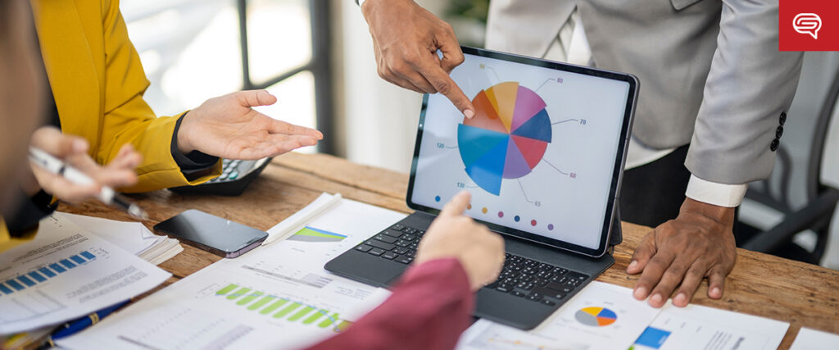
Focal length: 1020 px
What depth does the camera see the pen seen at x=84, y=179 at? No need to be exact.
88 centimetres
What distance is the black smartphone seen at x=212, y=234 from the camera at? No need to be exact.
117 centimetres
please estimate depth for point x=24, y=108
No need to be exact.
87 centimetres
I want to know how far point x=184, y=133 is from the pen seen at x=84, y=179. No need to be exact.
32 centimetres
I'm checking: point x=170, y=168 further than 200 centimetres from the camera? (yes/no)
No
